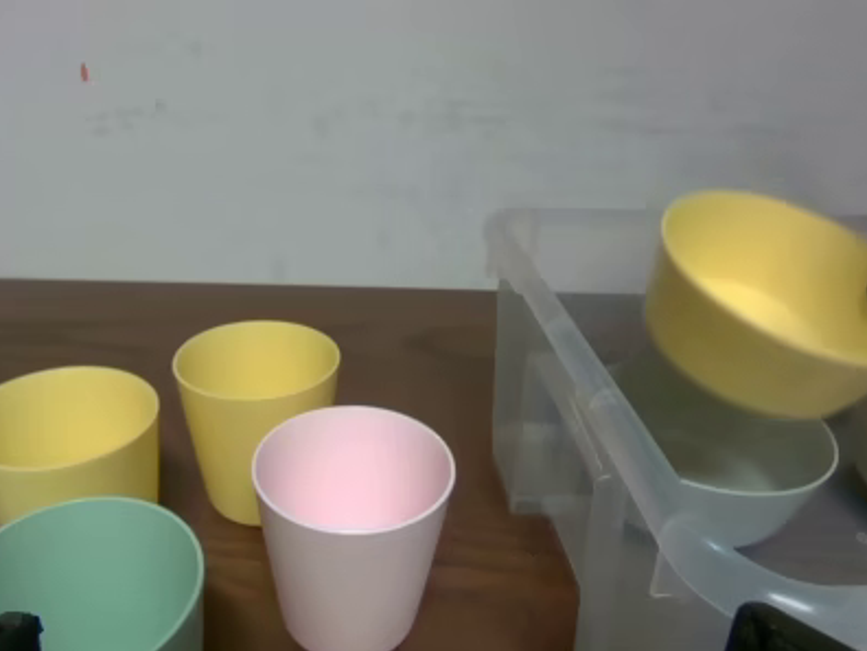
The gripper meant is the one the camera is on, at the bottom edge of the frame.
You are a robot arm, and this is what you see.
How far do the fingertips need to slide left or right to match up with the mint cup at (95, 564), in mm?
Left by 97 millimeters
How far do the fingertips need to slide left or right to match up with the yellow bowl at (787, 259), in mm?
Right by 195 millimeters
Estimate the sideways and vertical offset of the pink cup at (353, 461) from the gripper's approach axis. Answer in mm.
Left by 7 millimeters, down by 87 millimeters
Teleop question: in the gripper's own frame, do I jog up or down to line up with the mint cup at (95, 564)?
Down
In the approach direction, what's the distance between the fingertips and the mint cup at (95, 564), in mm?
About 129 millimeters
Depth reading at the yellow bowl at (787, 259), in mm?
About 330 millimeters
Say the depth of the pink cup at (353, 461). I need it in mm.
About 304 millimeters
